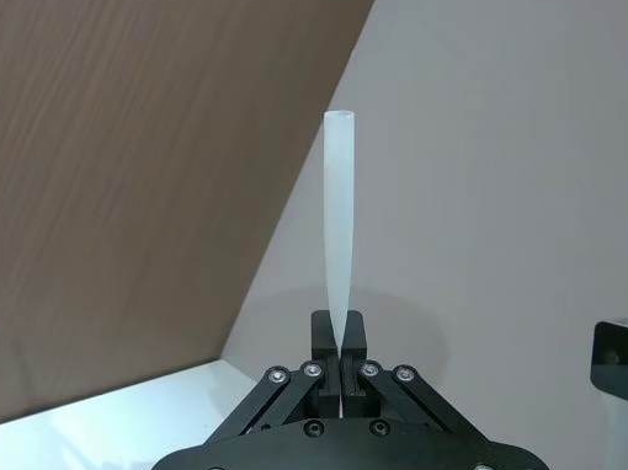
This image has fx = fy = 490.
**Give me the depth of the spot at pixel (381, 422).**
13.6 centimeters

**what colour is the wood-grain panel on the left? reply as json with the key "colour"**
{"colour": "brown"}

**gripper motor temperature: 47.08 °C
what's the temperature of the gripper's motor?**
the gripper's motor is at 47.08 °C.

**Which is at a greater distance from the camera, the spot at pixel (301, 219) or the straw located at (340, 219)?**
the spot at pixel (301, 219)

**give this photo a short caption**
gripper pinching a translucent tube

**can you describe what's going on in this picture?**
a black gripper is pinching the lower end of a pale, translucent tube that looks like a straw. behind it there's a plain greyish wall, with a brown wood-grain panel on the left and a bright white surface at the lower left. part of a black object can also be seen at the right edge.

**So which is further, the spot at pixel (453, 1) or the spot at pixel (32, 256)?**
the spot at pixel (453, 1)

